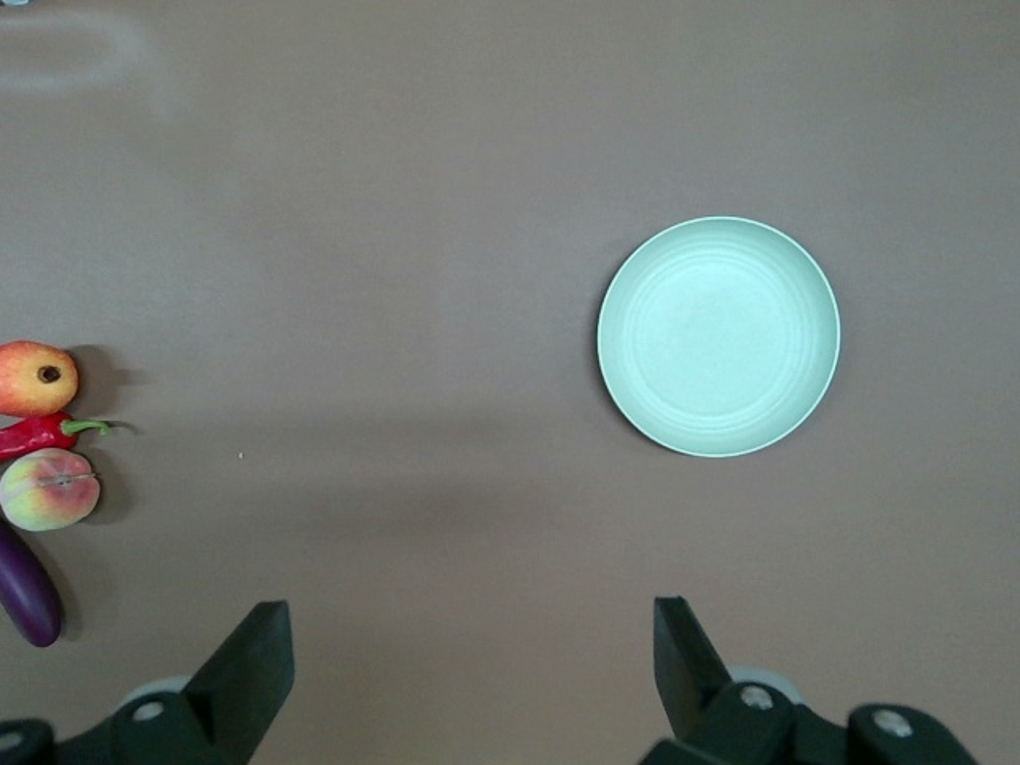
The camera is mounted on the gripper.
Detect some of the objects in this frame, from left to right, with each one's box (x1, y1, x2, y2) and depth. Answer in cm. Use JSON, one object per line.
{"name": "peach", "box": [0, 448, 100, 531], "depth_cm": 58.2}
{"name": "red chili pepper", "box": [0, 411, 110, 461], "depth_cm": 61.4}
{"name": "peach", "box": [0, 339, 78, 418], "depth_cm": 57.2}
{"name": "mint green plate", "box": [598, 217, 840, 457], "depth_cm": 59.5}

